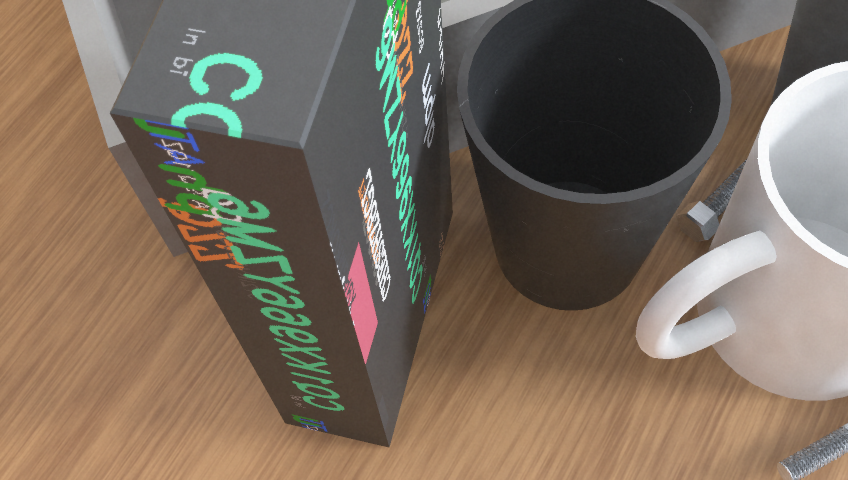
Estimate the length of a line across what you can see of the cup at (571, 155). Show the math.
True size: about 6.6 cm
Opposite edges: (471, 155), (710, 155)
Size in the image = 710 - 471 = 239 px
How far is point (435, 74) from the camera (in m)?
0.292
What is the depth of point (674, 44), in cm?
30.7
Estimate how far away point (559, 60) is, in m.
0.331
